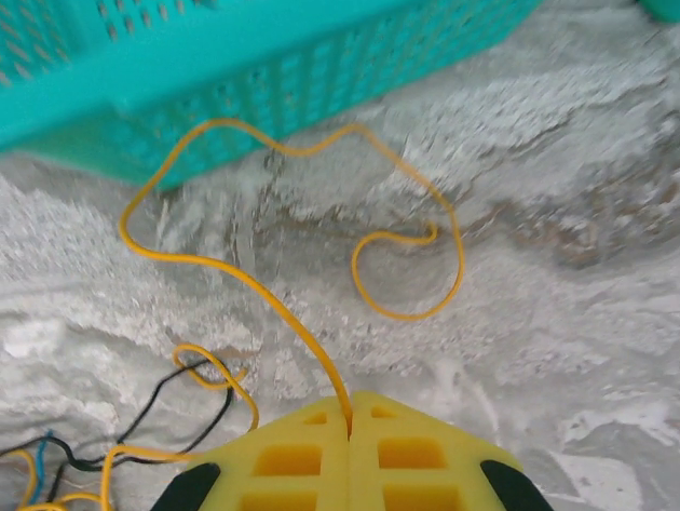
Could you estimate how far the spot at pixel [161, 17] is from the camera in centimetres? Number only. 21.0
Estimate the distance that separates the spot at pixel [134, 375] and the spot at pixel [118, 152]. I need it in centimetres. Number only. 9.0
What distance is the spot at pixel [83, 382] from the camera at in centimetres? Number only. 16.8
Okay, the spot at pixel [667, 214] versus the spot at pixel [113, 494]: which one's closer to the camera? spot at pixel [113, 494]
Say the depth of the spot at pixel [134, 375]. I need it in centimetres. Number only. 16.9
